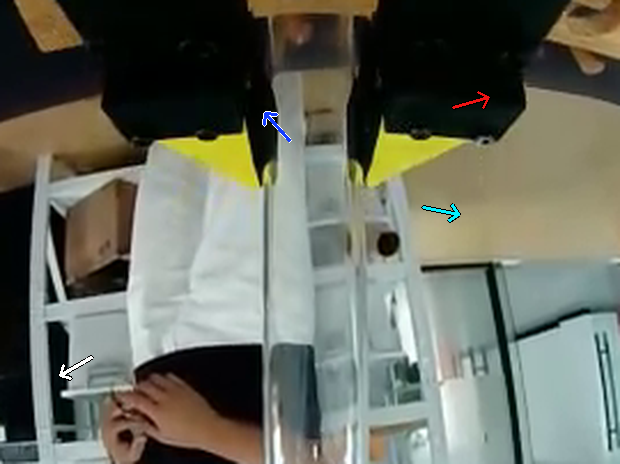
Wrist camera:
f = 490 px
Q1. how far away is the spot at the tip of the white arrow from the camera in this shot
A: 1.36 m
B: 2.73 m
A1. A

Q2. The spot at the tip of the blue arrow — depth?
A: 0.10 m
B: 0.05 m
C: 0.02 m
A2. A

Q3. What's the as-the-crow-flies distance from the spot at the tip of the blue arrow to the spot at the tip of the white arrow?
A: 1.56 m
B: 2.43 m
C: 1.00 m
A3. A

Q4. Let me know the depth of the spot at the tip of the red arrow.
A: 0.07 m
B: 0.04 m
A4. A

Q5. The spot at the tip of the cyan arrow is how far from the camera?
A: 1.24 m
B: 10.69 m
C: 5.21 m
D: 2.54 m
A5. D

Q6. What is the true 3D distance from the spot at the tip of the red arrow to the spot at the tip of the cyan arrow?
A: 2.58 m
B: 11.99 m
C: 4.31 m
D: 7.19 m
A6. A

